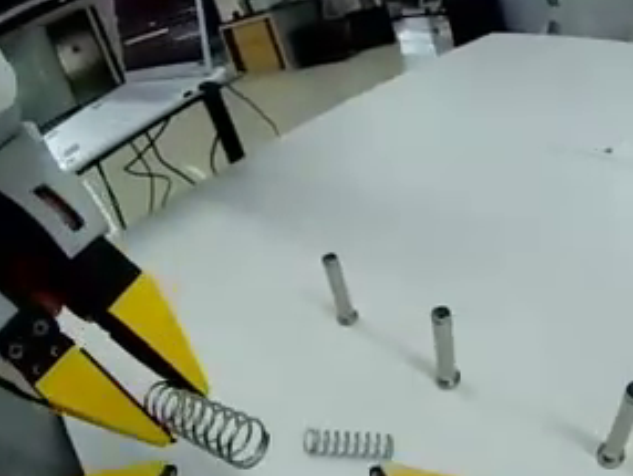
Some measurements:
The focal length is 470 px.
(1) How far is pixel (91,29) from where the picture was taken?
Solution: Roughly 5.079 metres from the viewpoint.
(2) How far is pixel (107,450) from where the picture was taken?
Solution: Roughly 0.288 metres from the viewpoint.
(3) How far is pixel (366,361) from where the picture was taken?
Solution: Roughly 0.308 metres from the viewpoint.
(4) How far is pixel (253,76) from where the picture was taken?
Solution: Roughly 5.248 metres from the viewpoint.
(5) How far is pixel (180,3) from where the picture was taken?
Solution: Roughly 0.565 metres from the viewpoint.
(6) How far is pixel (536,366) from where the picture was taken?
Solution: Roughly 0.262 metres from the viewpoint.
